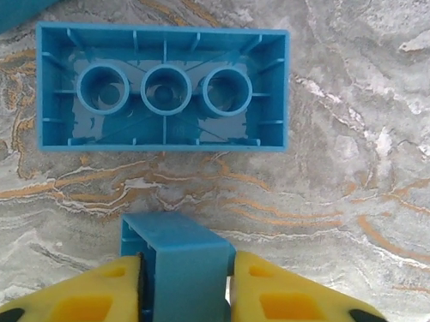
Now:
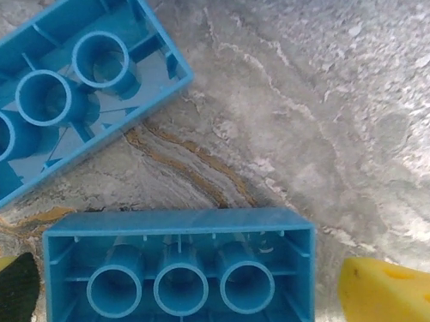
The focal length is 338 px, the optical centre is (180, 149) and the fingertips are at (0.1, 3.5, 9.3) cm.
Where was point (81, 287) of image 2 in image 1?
[67, 100]
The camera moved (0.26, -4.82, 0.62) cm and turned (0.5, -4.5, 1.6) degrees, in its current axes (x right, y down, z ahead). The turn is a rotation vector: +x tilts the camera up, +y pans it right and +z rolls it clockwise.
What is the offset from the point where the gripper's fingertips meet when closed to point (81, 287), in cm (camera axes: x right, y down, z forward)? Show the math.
Same point in image 1: (67, 100)
Lens distortion: small
Without the rotation = (67, 100) rotated by (-0.5, 4.5, -1.6) degrees = (95, 107)
Shift in y = 107 − 287 = -180 px
Pixels from centre = 107 − 149 = -42 px
Depth = (focal length × move down − pixels from centre × move ahead) / shift = (338 × (-4.82) − (-42) × 0.62) / (-180) = (-1629.16 − (-26.04)) / (-180) = -1603.12 / (-180) = 8.9 cm
Right of the camera = (x − centre x) × depth / focal length = (81 − 180) × 8.9 / 338 = -2.6 cm
Down from the camera = (y − centre y) × depth / focal length = (287 − 149) × 8.9 / 338 = 3.6 cm
From the fingertips = (right, down, depth) − fingertips = (-2.6, 3.6, 8.9) − (0.1, 3.5, 9.3) = (-2.7, 0.1, -0.4) cm
If I closed now, would that point be between the fingertips? maybe
